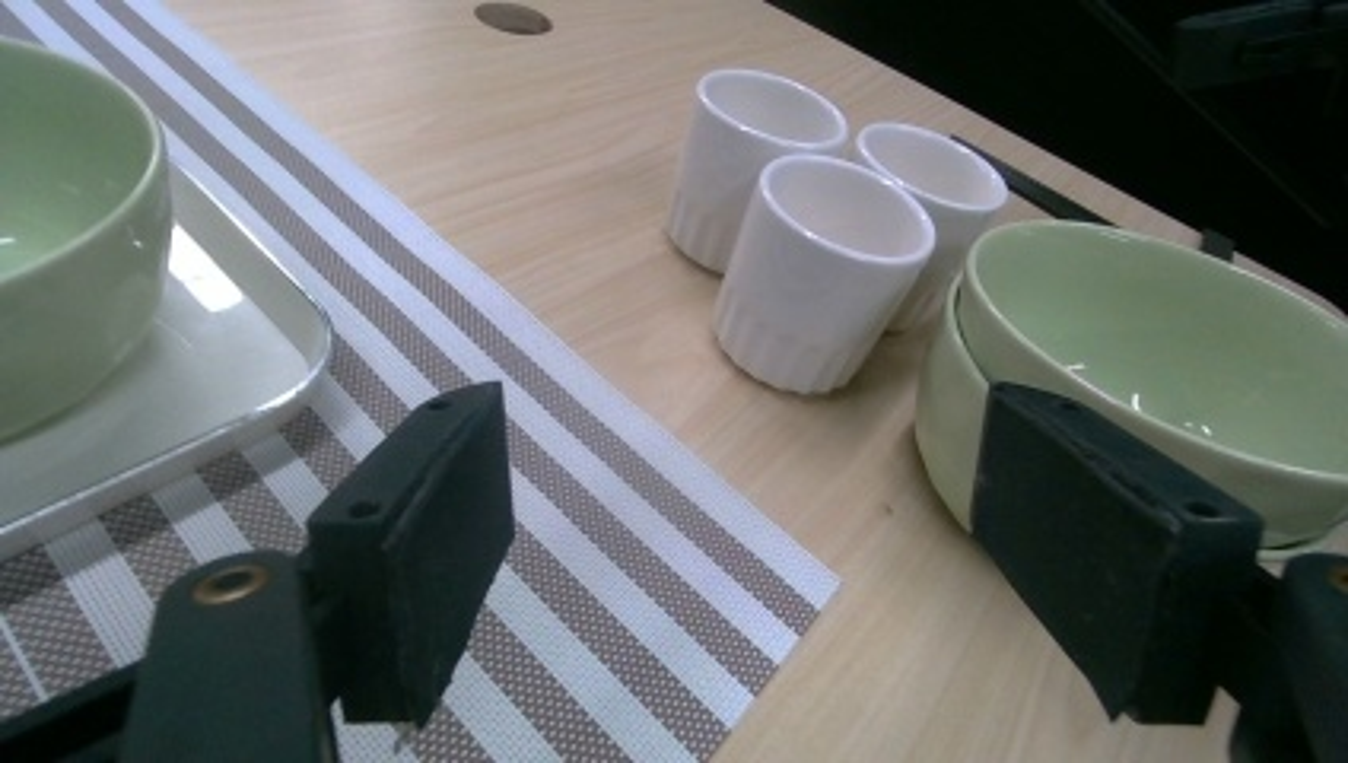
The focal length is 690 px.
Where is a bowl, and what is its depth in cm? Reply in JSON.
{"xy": [61, 313], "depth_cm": 14.8}
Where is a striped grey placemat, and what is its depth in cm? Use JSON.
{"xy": [656, 596], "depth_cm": 19.4}
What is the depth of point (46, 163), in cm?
19.7
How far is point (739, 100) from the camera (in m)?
0.293
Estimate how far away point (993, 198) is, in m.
0.269
